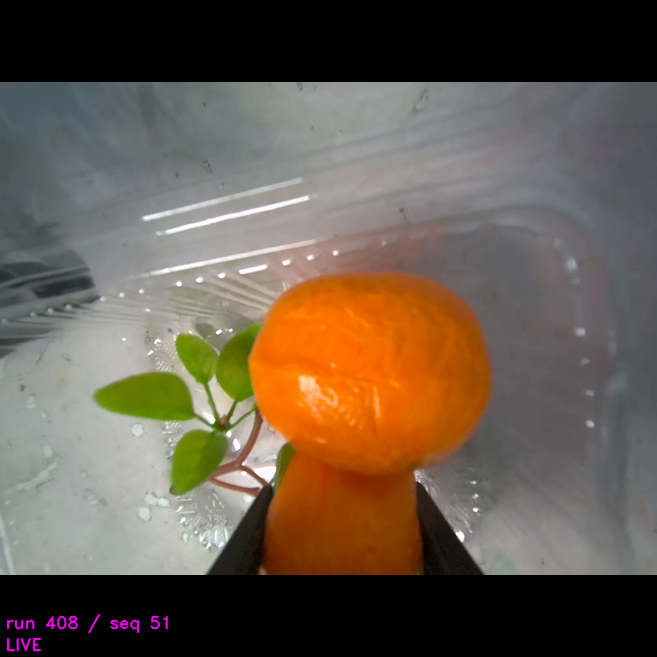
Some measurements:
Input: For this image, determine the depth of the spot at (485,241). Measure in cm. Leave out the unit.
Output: 10.5
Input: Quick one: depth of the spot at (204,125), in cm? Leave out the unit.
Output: 12.2
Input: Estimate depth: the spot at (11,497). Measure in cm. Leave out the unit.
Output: 15.4
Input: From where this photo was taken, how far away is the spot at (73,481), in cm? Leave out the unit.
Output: 14.6
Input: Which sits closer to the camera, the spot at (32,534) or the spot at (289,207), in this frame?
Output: spot at (289,207)
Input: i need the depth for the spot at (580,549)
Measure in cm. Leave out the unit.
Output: 10.5
